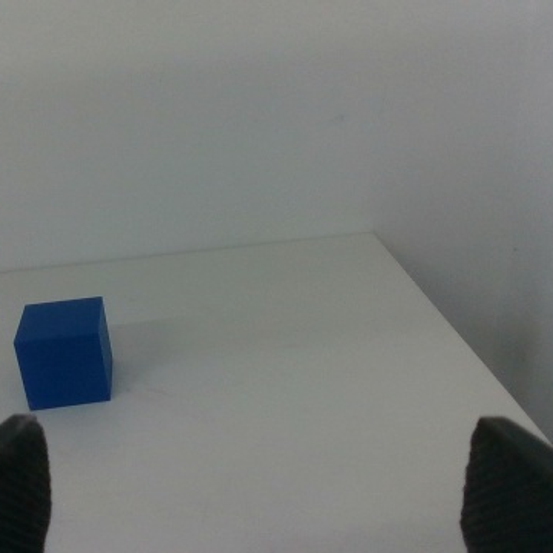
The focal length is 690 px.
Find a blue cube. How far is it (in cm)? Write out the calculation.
Location: (60, 338)
Edges: (56, 301), (70, 404)
Span in pixels = sqrt((70 - 56)**2 + (404 - 301)**2) = 104 px
True span ~ 7.0 cm
Distance = focal length * true span / span in pixels = 690 * 7.0 / 104 = 46.4 cm
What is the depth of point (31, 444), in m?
0.11
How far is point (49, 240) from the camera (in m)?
0.66
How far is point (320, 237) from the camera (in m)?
0.68
